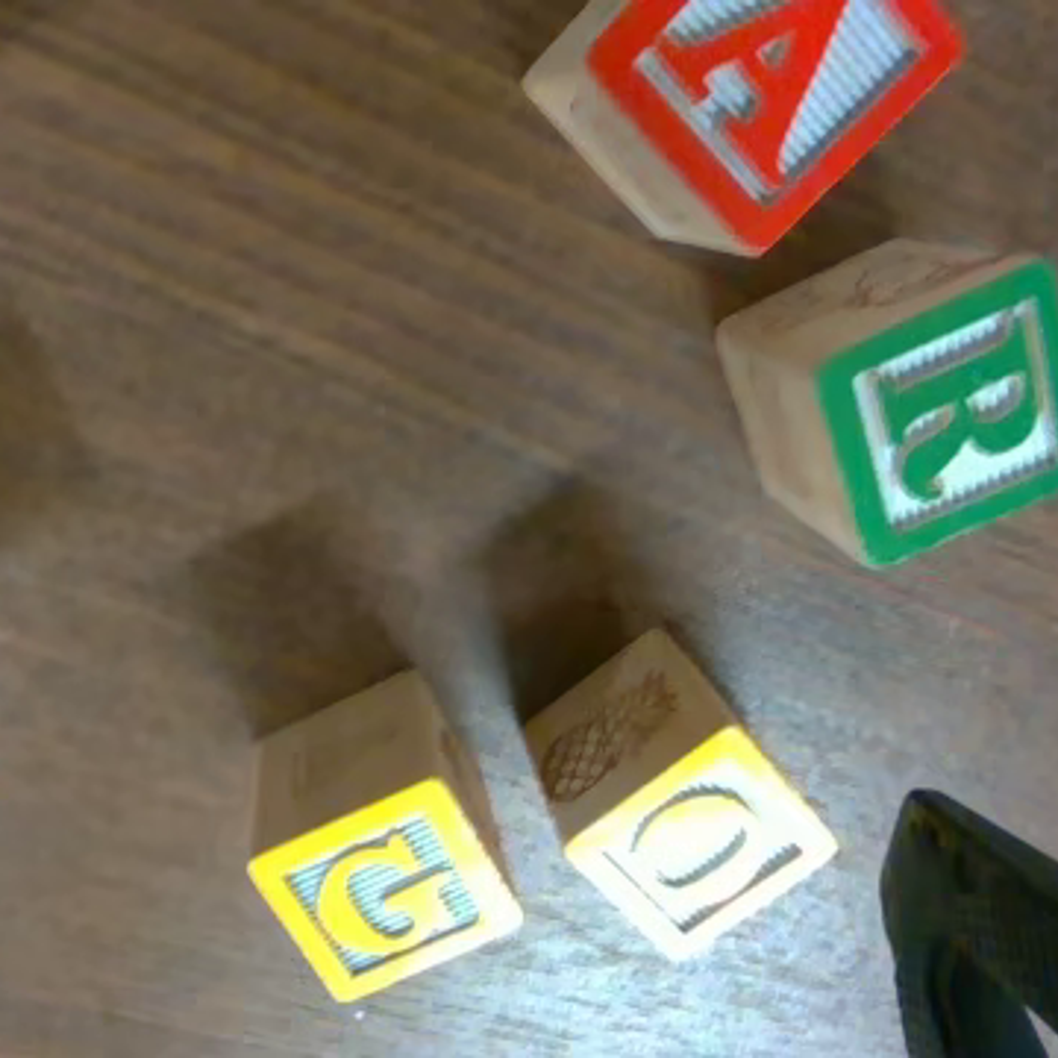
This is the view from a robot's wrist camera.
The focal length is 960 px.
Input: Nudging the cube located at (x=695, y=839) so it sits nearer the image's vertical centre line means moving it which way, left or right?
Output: left
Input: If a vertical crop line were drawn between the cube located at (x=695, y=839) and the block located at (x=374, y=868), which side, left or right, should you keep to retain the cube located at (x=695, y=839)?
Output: right
